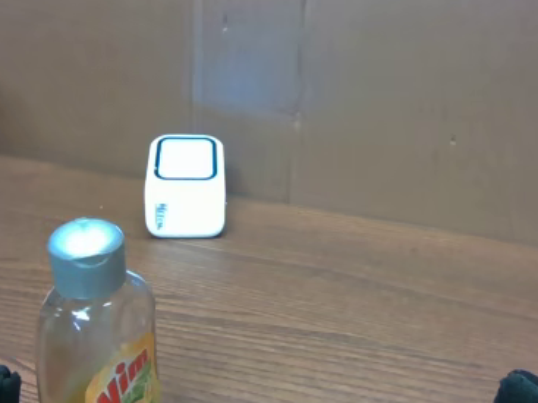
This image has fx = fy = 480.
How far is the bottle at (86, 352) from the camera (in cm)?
21.7
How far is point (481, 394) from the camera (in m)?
0.35
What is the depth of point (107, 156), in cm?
72.7
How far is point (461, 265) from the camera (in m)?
0.53
